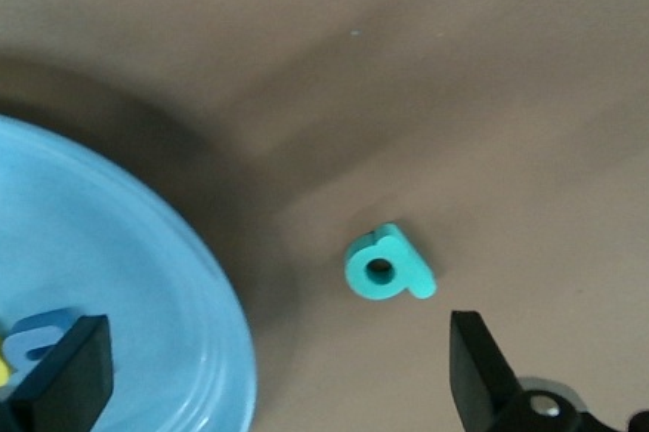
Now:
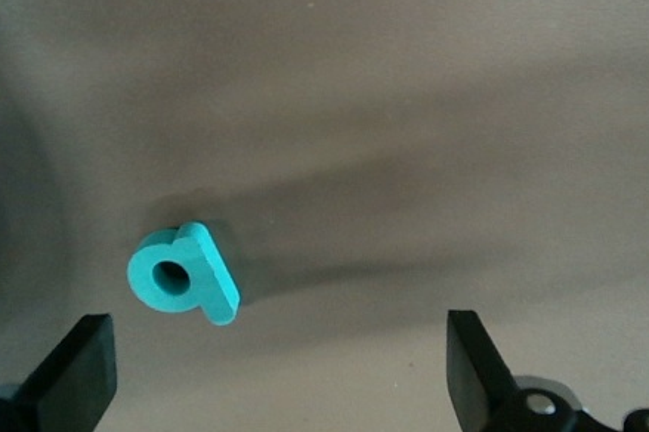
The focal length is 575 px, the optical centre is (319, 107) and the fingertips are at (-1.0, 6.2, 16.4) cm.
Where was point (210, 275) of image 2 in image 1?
[408, 261]
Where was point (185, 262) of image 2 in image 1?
[388, 256]
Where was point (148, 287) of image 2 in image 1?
[363, 284]
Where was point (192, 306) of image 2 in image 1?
[401, 289]
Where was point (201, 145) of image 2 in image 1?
[378, 164]
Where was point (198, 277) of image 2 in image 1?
[400, 265]
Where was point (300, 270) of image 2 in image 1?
[476, 239]
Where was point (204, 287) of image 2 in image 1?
[406, 272]
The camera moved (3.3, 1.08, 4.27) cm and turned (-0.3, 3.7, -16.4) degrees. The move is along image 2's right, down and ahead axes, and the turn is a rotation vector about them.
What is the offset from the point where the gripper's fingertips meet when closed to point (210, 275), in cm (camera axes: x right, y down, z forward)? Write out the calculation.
Match in image 1: (408, 261)
Lens distortion: small
With the camera's turn undone = (408, 261) rotated by (0.3, -3.7, 16.4) degrees = (325, 270)
Disparity in x = 325 - 210 = 115 px
Pixels from centre = 325 - 319 = 6 px
Depth = (focal length * move right - pixels from centre * move ahead) / disparity = (575 * 3.3 - 6 * 4.27) / 115 = (1897.5 - 25.62) / 115 = 1871.88 / 115 = 16.3 cm
Right of the camera = (x - centre x) * depth / focal length = (210 - 319) * 16.3 / 575 = -3.1 cm
Down from the camera = (y - centre y) * depth / focal length = (275 - 107) * 16.3 / 575 = 4.8 cm
Offset = (right, down, depth) - fingertips = (-3.1, 4.8, 16.3) - (-1.0, 6.2, 16.4) = (-2.1, -1.4, -0.1) cm
Is that point where the fingertips would close? maybe
